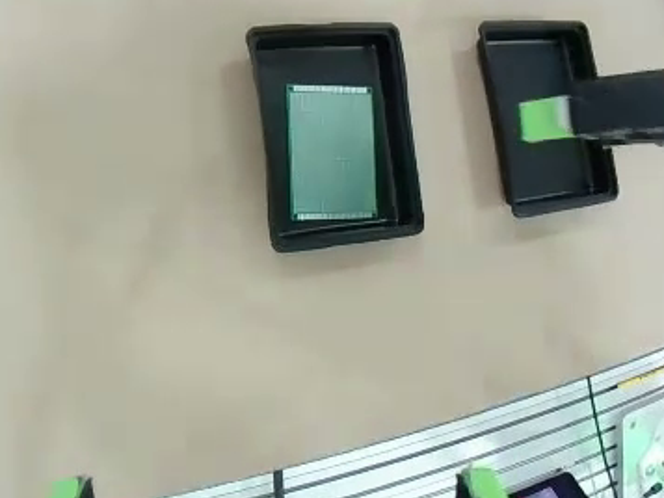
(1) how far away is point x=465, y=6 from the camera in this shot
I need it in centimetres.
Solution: Measured from the camera, point x=465, y=6 is 63.3 centimetres away.
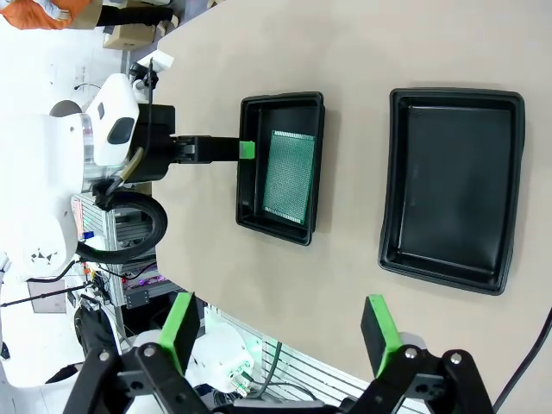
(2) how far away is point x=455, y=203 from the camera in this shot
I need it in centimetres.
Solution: Measured from the camera, point x=455, y=203 is 28.1 centimetres away.
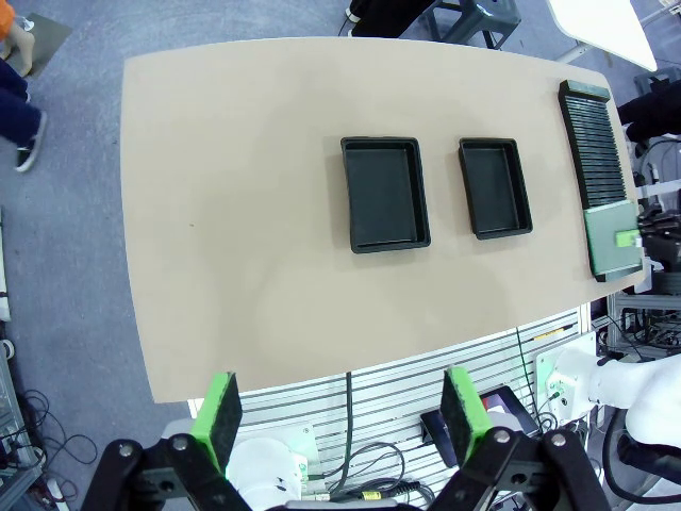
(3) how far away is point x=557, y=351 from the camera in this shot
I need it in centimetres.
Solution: Measured from the camera, point x=557, y=351 is 88.5 centimetres away.
